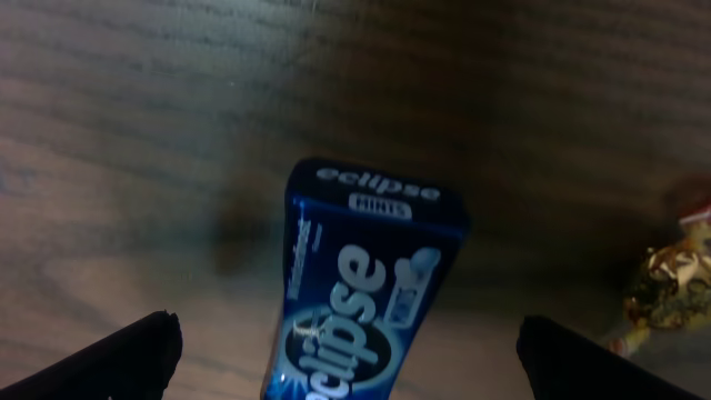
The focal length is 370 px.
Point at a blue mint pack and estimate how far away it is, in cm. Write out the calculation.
Location: (367, 300)
Opposite edges: (284, 278), (435, 295)
Apparent span = √((435 − 284)² + (295 − 278)²) = 152 px
Physical span ≈ 3.3 cm
Depth = focal length × physical span ÷ apparent span = 370 × 3.3 ÷ 152 = 8.0 cm
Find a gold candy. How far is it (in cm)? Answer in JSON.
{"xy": [667, 282], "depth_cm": 8.6}
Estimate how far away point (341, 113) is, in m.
0.087
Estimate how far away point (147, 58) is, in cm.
8.3
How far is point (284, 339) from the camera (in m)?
0.090
